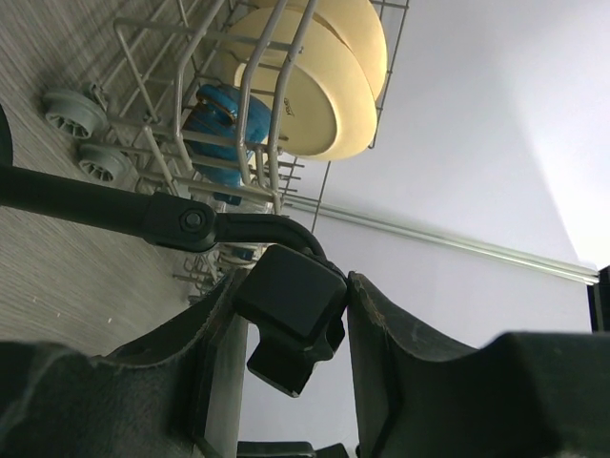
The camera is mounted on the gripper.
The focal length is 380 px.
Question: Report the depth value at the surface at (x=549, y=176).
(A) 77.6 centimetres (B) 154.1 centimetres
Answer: A

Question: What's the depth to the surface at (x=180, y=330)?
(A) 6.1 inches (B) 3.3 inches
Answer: B

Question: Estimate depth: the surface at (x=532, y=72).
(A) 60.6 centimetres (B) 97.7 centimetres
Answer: A

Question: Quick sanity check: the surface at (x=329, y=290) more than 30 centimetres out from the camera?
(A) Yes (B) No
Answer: B

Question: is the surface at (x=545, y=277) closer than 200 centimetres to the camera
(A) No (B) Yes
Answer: B

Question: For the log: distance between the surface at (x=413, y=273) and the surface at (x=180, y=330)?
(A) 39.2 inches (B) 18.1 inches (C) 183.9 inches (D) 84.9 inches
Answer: A

